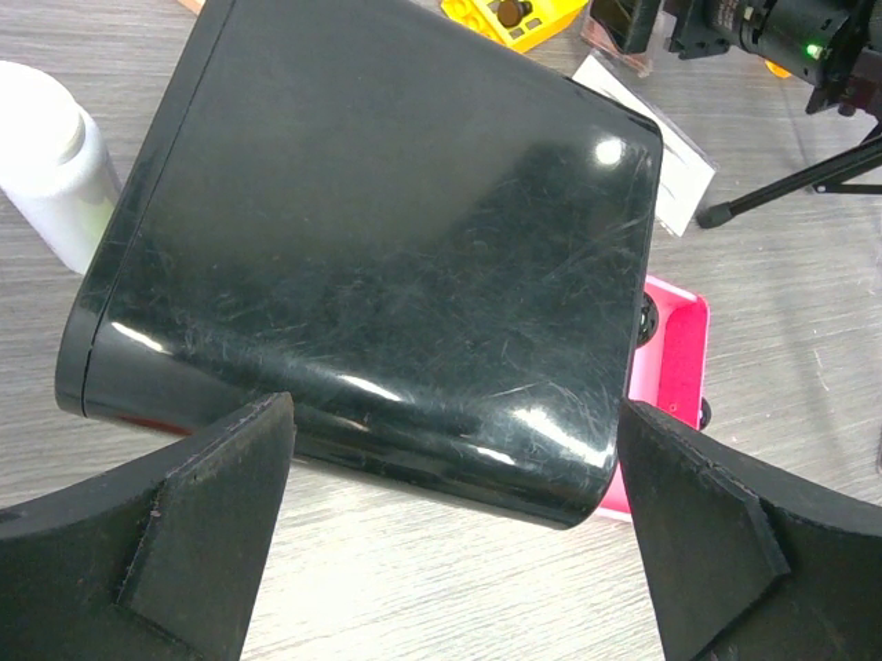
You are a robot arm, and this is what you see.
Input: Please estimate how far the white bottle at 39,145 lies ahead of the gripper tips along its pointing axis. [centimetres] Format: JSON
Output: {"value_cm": 11.2}
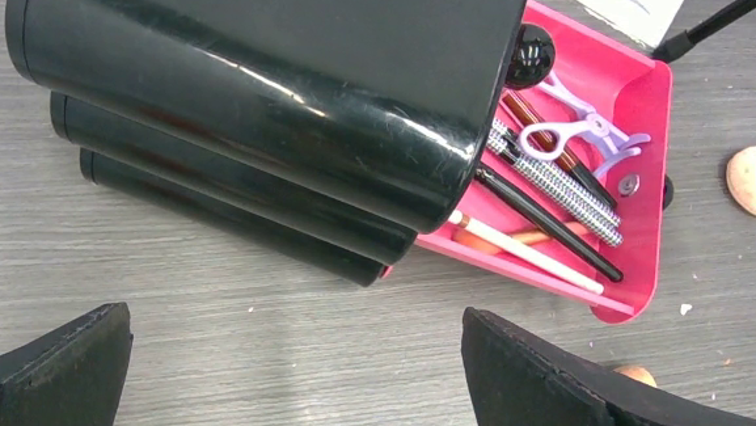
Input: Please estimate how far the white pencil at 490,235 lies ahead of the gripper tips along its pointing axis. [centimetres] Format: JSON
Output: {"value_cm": 12.7}
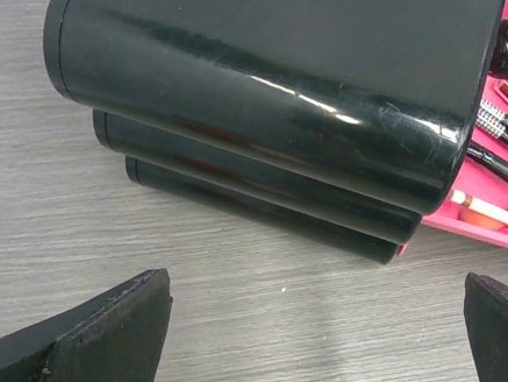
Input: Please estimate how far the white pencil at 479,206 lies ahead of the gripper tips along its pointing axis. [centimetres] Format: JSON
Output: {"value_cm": 12.1}
